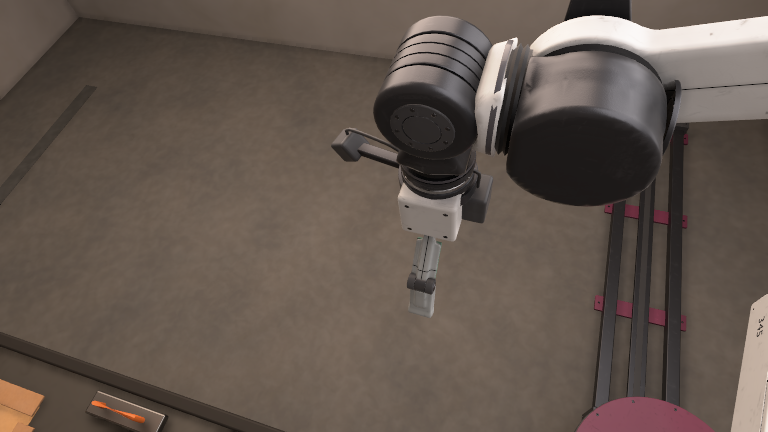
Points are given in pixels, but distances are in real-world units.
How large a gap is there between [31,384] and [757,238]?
2443 millimetres

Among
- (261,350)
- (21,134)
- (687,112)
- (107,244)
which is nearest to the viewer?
(687,112)

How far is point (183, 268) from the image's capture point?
2138 millimetres

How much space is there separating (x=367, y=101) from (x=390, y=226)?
0.773m

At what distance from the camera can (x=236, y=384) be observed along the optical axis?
184.8cm

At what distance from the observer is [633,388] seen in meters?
1.671

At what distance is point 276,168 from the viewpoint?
238.0 cm

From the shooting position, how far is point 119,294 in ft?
6.901

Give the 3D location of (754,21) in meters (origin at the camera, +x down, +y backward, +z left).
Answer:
(-0.108, -0.272, -0.206)

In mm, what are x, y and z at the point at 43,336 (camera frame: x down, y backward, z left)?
(502, -2036, 1417)

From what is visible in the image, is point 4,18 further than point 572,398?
Yes

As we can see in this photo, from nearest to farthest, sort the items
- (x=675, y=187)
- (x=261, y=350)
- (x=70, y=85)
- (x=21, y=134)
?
(x=261, y=350)
(x=675, y=187)
(x=21, y=134)
(x=70, y=85)

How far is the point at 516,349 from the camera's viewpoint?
71.19 inches

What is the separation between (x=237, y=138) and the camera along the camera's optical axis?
8.240 feet

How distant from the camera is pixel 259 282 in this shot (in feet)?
6.771

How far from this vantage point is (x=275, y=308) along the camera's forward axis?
1.994 metres

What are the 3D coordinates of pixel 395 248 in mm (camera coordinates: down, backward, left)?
(138, -2082, -49)

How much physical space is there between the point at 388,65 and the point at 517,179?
2484 mm

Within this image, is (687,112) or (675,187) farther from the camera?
(675,187)

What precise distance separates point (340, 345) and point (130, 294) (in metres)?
0.958

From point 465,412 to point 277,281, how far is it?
0.909 m

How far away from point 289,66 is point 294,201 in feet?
3.046

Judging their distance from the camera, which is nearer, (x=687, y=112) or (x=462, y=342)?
(x=687, y=112)
